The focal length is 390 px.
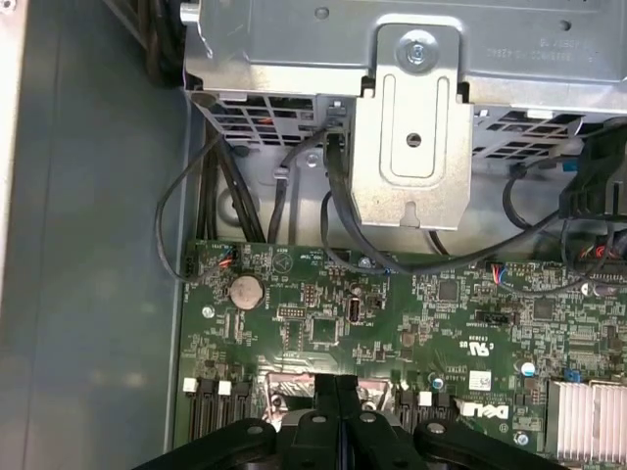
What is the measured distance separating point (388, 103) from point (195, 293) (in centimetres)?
15.9

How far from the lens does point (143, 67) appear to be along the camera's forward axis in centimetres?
17.7

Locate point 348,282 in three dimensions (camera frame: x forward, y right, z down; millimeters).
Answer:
(238, 23, 26)

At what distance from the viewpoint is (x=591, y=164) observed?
180mm

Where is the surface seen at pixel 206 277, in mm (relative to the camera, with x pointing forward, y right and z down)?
(241, -65, 24)

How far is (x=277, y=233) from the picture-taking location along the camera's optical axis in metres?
0.256

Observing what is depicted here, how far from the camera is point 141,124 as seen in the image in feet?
0.589

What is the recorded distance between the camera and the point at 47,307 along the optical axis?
119 mm

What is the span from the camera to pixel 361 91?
162mm

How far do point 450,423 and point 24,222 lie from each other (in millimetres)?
132

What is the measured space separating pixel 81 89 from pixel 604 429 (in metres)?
0.312

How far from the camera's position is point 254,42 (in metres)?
0.161

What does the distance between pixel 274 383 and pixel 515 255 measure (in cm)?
17.1

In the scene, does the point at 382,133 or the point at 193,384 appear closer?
the point at 382,133

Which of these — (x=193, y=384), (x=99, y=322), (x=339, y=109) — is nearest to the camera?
(x=99, y=322)

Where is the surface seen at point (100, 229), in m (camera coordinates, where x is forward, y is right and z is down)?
(0.150, -0.082, -0.004)

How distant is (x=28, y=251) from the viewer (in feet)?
0.359

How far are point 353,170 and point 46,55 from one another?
0.359 feet

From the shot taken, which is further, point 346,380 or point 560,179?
point 560,179

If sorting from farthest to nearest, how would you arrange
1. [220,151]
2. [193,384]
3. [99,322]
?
1. [220,151]
2. [193,384]
3. [99,322]

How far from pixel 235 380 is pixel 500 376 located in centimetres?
16.1

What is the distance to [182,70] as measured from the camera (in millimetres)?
179

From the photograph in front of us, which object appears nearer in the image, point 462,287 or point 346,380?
point 346,380
